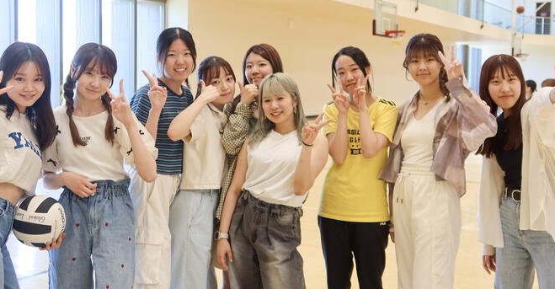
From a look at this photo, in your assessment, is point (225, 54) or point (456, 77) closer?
point (456, 77)

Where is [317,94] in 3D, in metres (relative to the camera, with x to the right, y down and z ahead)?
(1.21, -1.52, 17.39)

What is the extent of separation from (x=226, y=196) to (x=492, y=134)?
1.32 m

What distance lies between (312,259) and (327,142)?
2.35m

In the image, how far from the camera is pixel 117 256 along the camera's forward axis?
2531 millimetres

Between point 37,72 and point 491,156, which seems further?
point 491,156

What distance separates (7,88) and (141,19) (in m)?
10.7

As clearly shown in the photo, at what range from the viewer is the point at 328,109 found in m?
3.18

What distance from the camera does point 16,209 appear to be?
95.9 inches

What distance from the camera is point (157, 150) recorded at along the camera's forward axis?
277cm

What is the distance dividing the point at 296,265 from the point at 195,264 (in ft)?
1.65

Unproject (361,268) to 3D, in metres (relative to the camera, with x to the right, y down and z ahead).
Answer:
(0.44, 0.65, 2.98)

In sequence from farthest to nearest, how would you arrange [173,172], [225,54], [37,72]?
[225,54], [173,172], [37,72]

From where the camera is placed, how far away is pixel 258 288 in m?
2.88

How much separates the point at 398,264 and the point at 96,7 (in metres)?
10.2

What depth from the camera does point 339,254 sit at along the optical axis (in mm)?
3013

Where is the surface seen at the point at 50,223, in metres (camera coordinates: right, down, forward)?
(-0.96, 0.33, 2.37)

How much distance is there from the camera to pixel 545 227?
8.71 feet

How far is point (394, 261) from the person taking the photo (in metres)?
5.03

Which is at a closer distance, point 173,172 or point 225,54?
point 173,172

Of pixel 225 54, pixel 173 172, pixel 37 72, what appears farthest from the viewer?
pixel 225 54

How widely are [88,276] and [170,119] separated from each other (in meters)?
0.86

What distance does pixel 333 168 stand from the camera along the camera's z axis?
10.1ft
